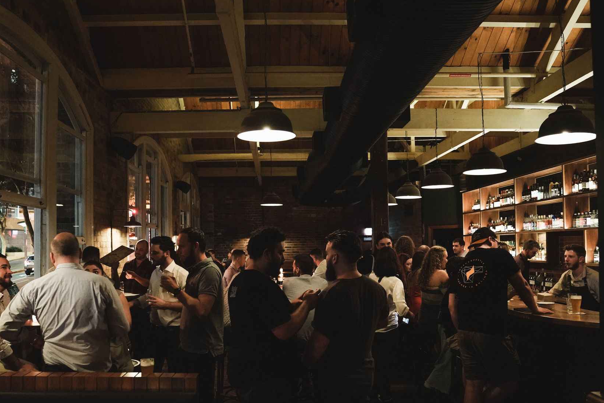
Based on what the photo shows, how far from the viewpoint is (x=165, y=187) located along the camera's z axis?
34.9ft

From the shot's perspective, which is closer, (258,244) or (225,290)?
(258,244)

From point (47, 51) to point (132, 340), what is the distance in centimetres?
308

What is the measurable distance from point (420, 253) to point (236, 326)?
3.25 metres

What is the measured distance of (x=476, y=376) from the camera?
344 cm

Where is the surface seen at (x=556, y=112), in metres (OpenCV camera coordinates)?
(2.16, -0.75, 4.38)

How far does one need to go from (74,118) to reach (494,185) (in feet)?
26.8

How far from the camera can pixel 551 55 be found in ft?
22.1

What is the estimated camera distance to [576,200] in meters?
7.72

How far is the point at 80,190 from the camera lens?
611 cm

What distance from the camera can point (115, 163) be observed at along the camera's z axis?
7214mm

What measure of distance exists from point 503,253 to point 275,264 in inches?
67.2

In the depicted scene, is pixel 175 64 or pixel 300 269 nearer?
pixel 300 269

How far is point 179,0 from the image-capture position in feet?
19.7

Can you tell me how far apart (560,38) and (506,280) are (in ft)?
14.5

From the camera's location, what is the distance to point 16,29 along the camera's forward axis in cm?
452

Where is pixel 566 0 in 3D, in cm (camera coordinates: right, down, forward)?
(321, -244, 629)

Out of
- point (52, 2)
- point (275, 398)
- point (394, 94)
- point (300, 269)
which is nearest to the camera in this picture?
point (275, 398)

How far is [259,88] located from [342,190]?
655 cm

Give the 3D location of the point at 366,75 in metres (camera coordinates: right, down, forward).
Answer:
(0.42, -0.83, 3.36)

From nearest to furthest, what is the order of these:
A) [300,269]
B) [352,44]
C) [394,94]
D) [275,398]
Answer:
[275,398] → [394,94] → [300,269] → [352,44]

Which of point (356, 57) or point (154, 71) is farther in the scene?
point (154, 71)

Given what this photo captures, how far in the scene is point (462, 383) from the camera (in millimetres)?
3934
